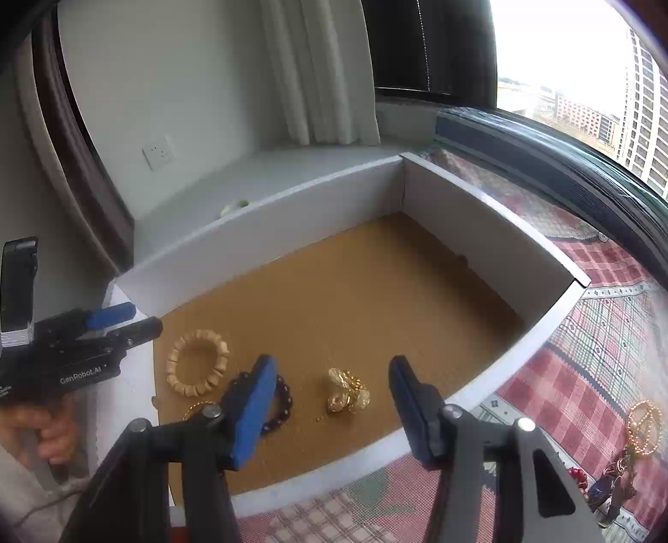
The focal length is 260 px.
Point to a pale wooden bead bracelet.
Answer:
(198, 369)

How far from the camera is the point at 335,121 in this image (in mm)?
673

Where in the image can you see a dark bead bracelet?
(284,405)

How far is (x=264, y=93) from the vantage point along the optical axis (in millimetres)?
734

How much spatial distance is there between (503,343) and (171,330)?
42.6cm

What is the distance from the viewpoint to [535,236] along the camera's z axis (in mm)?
206

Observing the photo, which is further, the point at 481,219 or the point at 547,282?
the point at 481,219

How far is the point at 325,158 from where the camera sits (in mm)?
656

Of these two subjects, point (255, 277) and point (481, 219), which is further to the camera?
point (255, 277)

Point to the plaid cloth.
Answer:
(593, 337)

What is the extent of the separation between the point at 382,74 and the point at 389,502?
3.428 ft

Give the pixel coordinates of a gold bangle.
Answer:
[195,410]

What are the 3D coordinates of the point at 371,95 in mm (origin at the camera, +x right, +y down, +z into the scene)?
(97, -464, 575)

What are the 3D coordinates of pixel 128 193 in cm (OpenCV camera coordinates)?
(-67.0, -27.1, 64.2)

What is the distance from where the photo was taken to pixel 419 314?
282mm

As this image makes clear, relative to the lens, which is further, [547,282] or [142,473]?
[547,282]

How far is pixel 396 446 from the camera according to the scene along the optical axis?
116 mm

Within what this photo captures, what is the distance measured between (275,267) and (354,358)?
0.179 metres

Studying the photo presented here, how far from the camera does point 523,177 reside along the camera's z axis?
43.0 centimetres

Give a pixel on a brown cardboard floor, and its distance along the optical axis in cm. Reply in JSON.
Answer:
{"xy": [349, 294], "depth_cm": 31.7}

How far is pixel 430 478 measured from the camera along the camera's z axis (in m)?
0.162

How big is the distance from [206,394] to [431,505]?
10.13 inches
